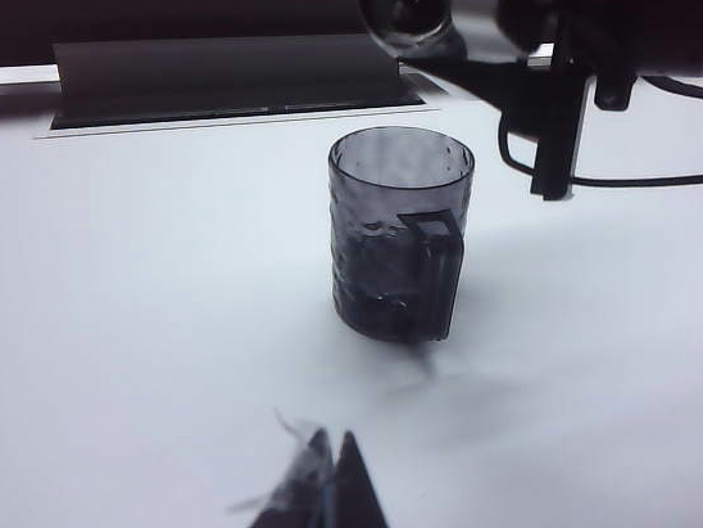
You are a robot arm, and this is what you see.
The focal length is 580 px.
I want to know how far the cup seen at 379,296 is from the camera. Tell me briefly.
Answer: Approximately 12.0in.
